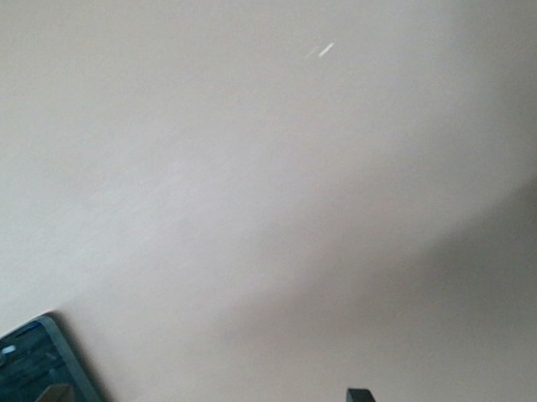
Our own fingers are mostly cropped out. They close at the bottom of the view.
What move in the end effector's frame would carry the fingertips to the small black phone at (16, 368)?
6.0 inches left, 2.2 inches down, 6.3 inches forward.
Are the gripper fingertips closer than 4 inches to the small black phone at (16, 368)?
Nope.
